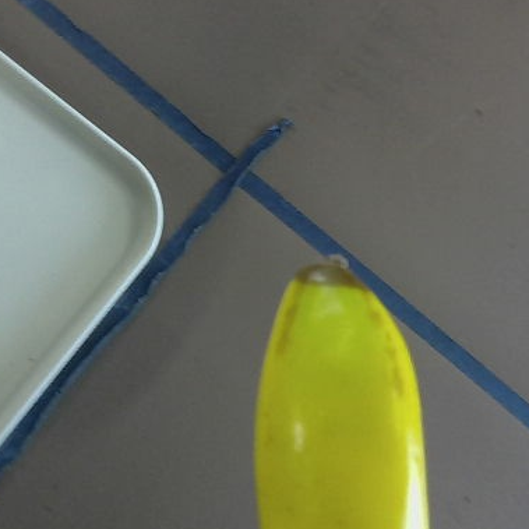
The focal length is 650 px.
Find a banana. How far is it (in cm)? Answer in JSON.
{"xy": [339, 445], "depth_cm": 14.1}
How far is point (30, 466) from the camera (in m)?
0.28
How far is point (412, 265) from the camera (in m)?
0.32
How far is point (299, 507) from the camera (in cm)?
13.9
